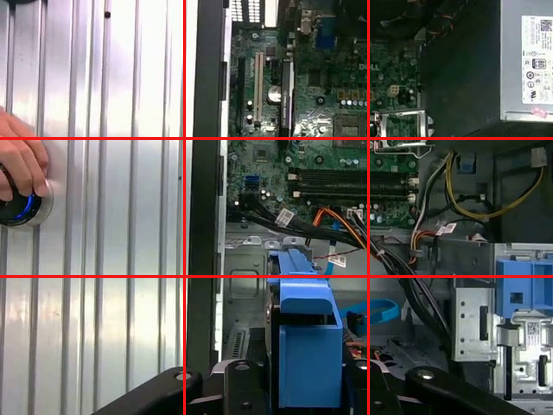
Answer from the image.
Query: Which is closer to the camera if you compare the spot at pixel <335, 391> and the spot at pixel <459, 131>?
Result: It's the spot at pixel <335, 391>.
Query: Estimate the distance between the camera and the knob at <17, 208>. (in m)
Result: Depth: 0.393 m.
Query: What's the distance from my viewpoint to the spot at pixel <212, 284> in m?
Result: That's 0.266 m.
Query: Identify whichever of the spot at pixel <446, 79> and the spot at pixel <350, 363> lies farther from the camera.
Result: The spot at pixel <446, 79> is the farther one.
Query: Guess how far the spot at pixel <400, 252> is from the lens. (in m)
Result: About 0.434 m from the camera.
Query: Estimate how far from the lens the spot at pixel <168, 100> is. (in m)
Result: That's 0.445 m.
